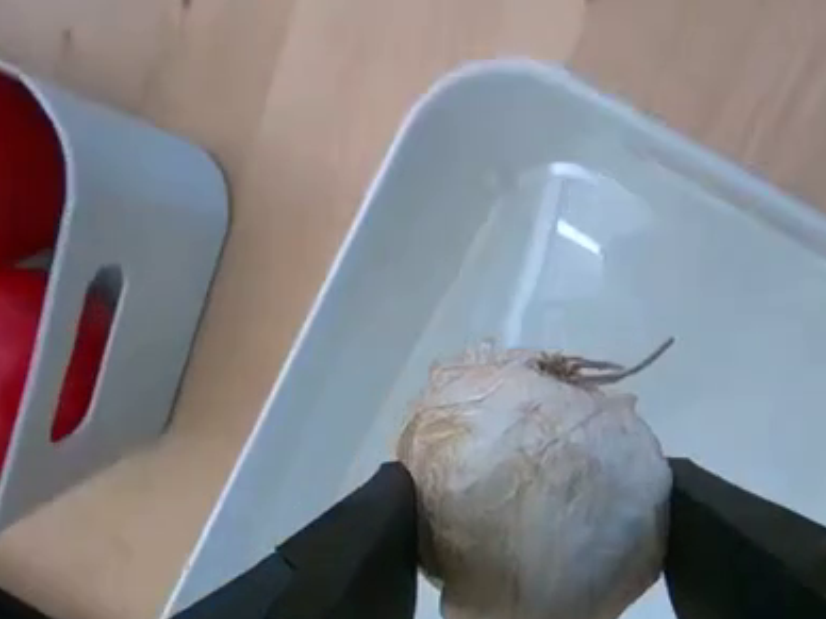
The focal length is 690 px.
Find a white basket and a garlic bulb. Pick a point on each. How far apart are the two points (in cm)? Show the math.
White basket: at (147, 203), depth ~ 20.2 cm
Garlic bulb: at (531, 456), depth ~ 9.4 cm
Gap in the image plane ~ 12.1 cm
Depth gap = 20.2 - 9.4 = 10.8 cm
Straight-line distance = sqrt(gap in the image plane**2 + depth gap**2) = sqrt(12.1**2 + 10.8**2) = 16.2 cm
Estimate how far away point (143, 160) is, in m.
0.203
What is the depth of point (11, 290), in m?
0.216
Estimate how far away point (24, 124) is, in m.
0.212
